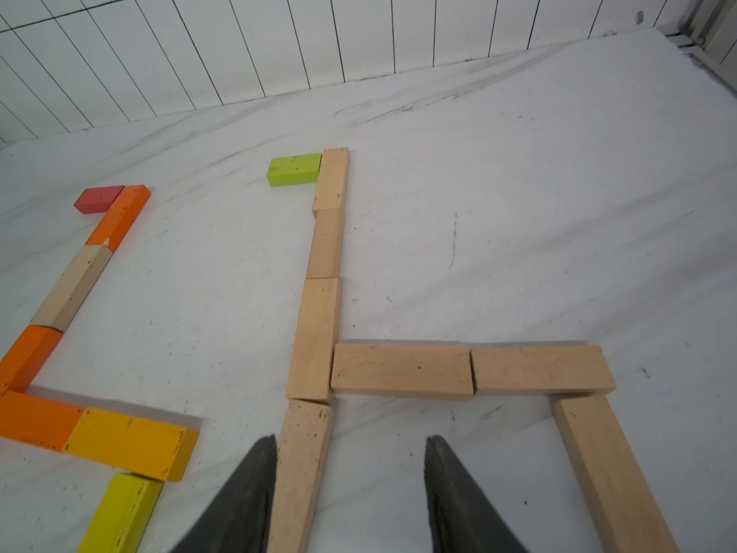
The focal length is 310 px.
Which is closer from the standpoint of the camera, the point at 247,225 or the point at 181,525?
the point at 181,525

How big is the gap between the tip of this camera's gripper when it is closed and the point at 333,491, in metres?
0.114

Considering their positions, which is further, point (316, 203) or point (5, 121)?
point (5, 121)

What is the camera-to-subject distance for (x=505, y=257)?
0.256 meters

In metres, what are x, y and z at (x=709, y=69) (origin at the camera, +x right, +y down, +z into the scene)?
(0.396, -0.224, 0.388)

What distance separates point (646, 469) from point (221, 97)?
624 mm

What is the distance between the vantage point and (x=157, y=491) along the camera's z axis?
0.630ft

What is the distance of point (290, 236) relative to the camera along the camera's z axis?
0.300 m

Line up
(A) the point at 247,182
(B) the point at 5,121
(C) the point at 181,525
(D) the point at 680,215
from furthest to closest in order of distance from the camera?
(B) the point at 5,121, (A) the point at 247,182, (D) the point at 680,215, (C) the point at 181,525

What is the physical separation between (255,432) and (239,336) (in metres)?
0.072

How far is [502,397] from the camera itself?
0.203 metres

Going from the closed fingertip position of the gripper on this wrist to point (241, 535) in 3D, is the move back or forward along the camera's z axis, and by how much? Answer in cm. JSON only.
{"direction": "back", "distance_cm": 2.9}

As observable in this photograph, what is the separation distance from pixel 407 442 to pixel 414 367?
0.042 metres

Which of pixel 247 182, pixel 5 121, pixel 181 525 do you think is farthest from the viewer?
pixel 5 121

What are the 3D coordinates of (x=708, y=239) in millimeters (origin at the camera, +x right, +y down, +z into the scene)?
(248, -25, 243)

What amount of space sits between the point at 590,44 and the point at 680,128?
0.178 metres

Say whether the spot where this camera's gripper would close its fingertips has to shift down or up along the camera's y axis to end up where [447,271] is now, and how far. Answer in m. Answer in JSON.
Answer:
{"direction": "up", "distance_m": 0.055}

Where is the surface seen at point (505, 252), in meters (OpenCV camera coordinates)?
(0.110, -0.018, 0.259)

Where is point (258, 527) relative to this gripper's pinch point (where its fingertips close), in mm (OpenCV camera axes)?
(-23, 9, -18)

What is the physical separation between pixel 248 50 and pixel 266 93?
0.059m

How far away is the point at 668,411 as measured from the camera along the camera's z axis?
0.618 feet

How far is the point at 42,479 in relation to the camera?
0.205 meters

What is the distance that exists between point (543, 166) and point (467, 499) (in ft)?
1.021

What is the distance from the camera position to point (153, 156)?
0.421 metres

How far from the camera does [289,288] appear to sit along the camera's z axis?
266 millimetres

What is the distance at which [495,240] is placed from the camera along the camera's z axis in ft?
0.875

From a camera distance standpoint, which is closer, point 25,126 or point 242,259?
point 242,259
